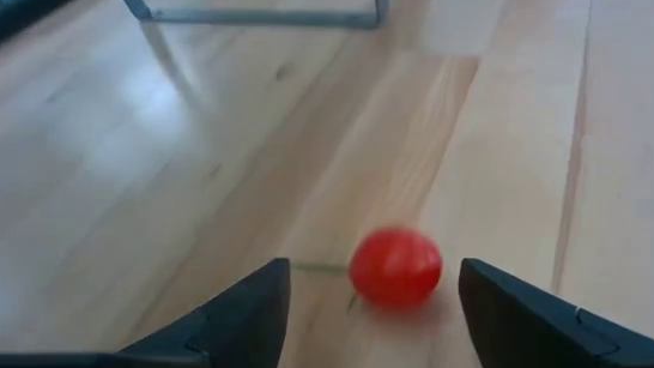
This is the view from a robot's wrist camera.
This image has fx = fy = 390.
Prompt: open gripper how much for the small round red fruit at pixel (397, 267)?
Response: Maybe 24 mm.

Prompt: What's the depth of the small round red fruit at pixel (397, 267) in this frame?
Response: Maybe 106 mm.

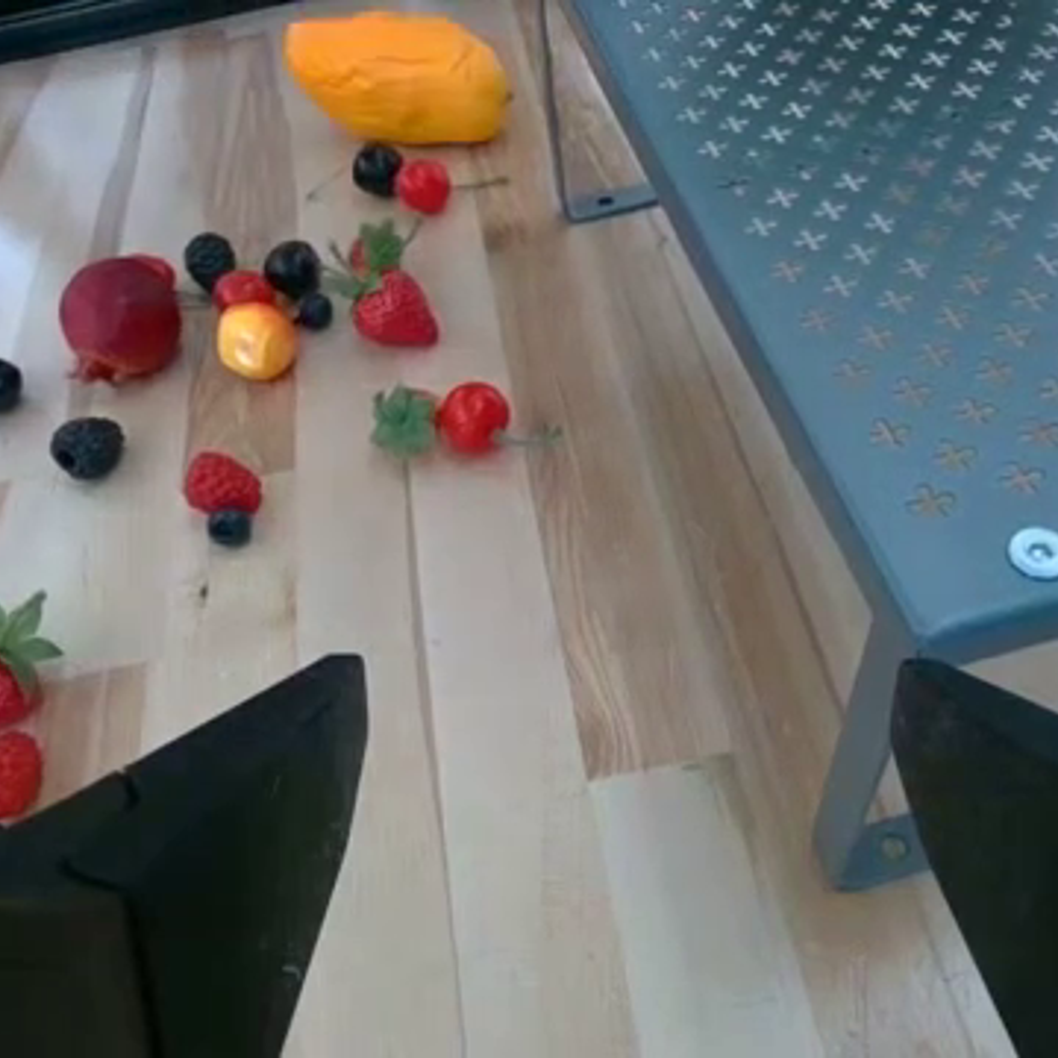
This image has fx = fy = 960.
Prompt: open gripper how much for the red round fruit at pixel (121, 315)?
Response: Maybe 46 mm.

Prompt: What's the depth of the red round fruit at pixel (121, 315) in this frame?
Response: Maybe 383 mm.

